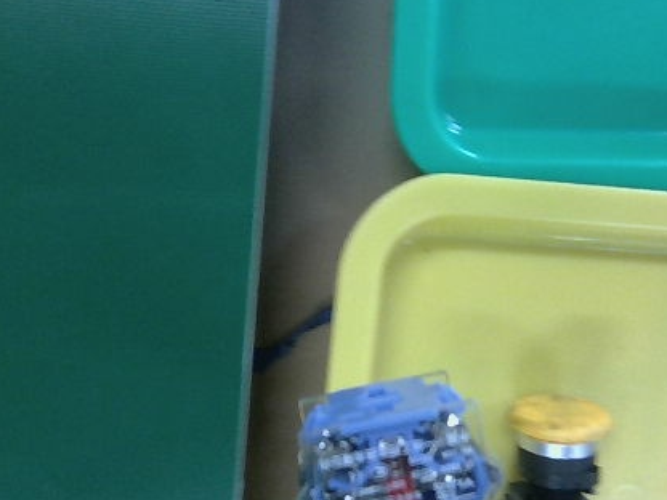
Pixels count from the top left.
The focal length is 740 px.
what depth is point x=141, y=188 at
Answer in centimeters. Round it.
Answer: 20 centimeters
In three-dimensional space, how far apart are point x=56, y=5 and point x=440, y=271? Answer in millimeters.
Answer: 156 millimeters
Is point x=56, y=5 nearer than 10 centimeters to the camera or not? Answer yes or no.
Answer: no
